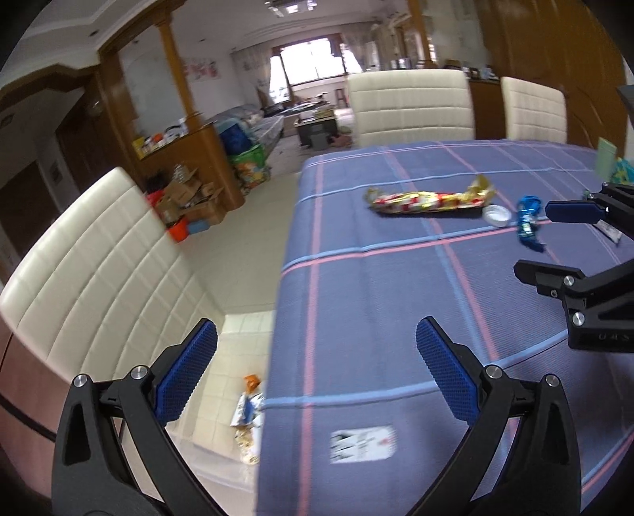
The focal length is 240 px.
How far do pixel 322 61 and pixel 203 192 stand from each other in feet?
15.379

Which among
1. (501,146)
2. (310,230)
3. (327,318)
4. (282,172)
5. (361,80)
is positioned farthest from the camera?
(282,172)

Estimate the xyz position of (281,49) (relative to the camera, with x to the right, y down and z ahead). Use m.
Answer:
(-0.812, -4.715, 4.101)

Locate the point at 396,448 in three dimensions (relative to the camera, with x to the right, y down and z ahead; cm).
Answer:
(5.7, 13.7, 12.7)

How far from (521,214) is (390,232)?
0.622ft

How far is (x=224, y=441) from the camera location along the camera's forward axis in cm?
39.1

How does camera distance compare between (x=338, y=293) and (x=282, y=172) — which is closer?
(x=338, y=293)

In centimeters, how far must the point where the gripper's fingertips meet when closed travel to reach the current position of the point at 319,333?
9.7

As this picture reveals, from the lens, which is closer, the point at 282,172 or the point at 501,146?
the point at 501,146

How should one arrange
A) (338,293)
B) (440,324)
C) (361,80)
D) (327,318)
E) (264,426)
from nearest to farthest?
(264,426) → (440,324) → (327,318) → (338,293) → (361,80)

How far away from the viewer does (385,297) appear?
0.233m

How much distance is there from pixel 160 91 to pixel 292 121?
2.880 metres

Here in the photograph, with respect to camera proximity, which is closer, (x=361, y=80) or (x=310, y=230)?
(x=310, y=230)

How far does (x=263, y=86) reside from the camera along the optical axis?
4682 millimetres

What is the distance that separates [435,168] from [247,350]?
1.966ft

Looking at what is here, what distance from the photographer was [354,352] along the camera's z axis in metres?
0.197

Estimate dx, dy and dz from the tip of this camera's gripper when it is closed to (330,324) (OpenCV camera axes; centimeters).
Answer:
(1.4, 3.0, 9.5)

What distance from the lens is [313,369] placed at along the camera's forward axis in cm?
19.3

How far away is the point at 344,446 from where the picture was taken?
0.137 meters

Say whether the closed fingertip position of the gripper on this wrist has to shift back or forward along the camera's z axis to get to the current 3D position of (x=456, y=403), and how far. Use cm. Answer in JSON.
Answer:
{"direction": "back", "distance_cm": 6.7}

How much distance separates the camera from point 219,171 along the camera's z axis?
2.030 meters

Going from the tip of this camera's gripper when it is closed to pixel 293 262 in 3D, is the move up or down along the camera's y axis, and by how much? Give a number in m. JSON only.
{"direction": "up", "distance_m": 0.026}

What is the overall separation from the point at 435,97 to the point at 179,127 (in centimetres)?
223.0

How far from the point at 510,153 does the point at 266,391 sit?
2.226 ft

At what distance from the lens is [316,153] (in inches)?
117.37

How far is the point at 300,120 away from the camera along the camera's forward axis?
3193 millimetres

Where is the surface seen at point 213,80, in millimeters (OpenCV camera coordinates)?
(-1893, -3204, 3353)
